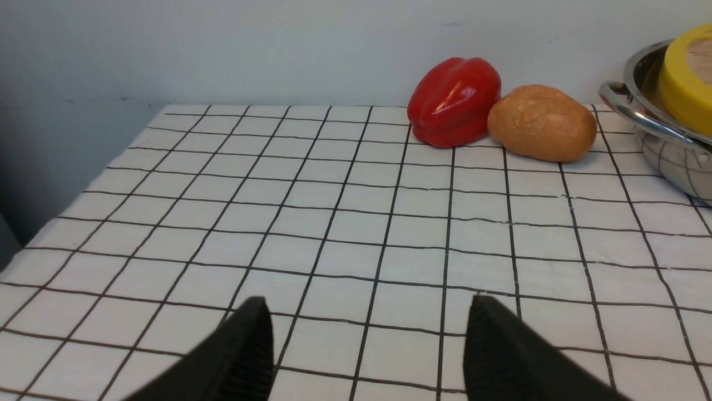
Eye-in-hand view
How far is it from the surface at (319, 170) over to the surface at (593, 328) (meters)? Around 0.264 meters.
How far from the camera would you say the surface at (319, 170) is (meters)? Around 0.468 meters.
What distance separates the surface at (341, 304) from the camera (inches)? Around 13.0 inches.
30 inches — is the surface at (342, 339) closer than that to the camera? Yep.
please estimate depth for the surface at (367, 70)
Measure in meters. Around 0.558 meters.
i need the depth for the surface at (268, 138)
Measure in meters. Around 0.524 meters.
